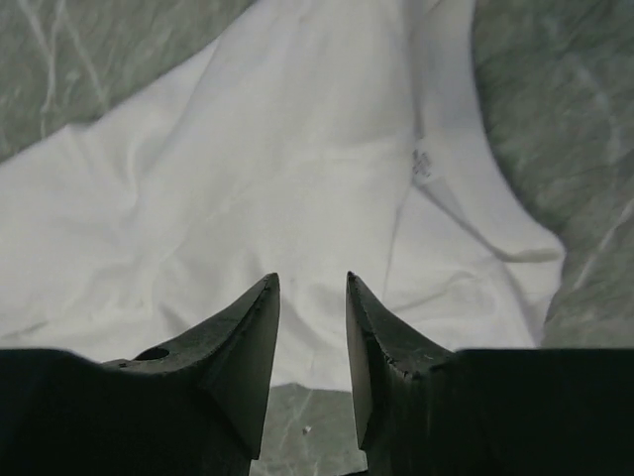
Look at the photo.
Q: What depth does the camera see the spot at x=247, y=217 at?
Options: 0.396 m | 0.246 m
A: 0.246 m
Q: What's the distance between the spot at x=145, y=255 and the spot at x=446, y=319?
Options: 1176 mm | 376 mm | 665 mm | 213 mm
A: 213 mm
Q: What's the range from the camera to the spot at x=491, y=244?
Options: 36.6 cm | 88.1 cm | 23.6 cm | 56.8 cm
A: 23.6 cm
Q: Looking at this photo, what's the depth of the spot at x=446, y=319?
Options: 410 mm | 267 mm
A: 267 mm
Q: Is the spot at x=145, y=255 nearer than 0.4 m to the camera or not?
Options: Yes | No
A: Yes
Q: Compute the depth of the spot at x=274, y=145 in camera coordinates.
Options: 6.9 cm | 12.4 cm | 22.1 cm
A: 22.1 cm
